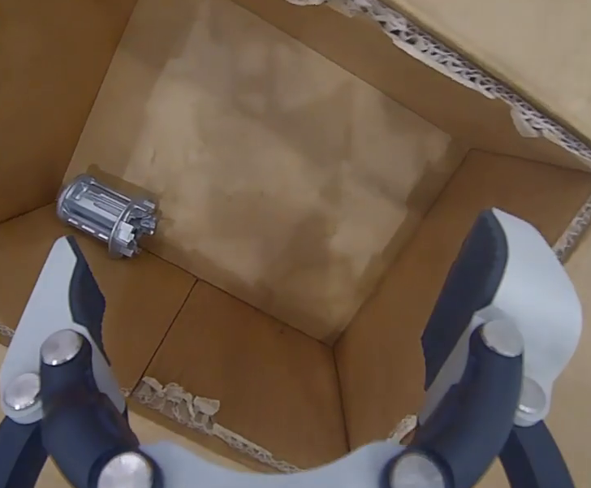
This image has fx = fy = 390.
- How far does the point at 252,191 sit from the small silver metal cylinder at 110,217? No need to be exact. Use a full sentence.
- The actual distance between the small silver metal cylinder at 110,217 and the point at 252,191 is close to 5 inches.
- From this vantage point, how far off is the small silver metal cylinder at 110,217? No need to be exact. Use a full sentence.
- The photo places the small silver metal cylinder at 110,217 at a depth of 12 inches.
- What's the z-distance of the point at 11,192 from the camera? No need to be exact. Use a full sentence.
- The distance from the camera to the point at 11,192 is 11 inches.
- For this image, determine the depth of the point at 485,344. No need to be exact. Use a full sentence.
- From the lens, the point at 485,344 is about 3 inches away.
